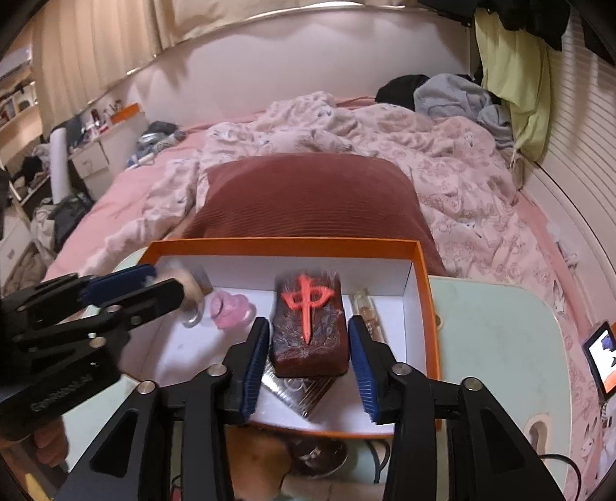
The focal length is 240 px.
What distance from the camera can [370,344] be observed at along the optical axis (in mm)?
91

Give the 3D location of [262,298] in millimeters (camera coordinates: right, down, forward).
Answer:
(-42, 45, 222)

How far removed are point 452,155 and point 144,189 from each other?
3.661 feet

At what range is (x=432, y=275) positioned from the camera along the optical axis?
219 mm

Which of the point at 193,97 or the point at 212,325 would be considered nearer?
the point at 212,325

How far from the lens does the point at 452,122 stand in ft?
2.233

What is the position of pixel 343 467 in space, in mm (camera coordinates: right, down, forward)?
(24, 143, 113)

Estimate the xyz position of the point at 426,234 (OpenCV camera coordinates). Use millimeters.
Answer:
(132, -19, 251)

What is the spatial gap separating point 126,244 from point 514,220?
77.4cm

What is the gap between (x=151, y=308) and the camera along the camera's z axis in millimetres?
105

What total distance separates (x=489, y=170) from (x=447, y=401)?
2.221 feet

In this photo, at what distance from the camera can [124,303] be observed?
95mm

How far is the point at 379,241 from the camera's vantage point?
6.57 inches

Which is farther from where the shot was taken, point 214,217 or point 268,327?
point 214,217

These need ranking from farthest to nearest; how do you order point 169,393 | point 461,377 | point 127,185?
point 127,185, point 461,377, point 169,393

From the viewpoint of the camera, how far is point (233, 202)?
268 millimetres

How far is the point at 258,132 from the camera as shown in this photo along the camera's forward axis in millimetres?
773

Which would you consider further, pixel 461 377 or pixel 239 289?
pixel 239 289

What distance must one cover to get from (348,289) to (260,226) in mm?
115

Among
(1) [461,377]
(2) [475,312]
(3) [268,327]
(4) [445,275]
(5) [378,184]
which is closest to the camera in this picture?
(3) [268,327]

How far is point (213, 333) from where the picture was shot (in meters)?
0.203

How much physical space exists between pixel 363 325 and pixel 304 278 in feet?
0.137
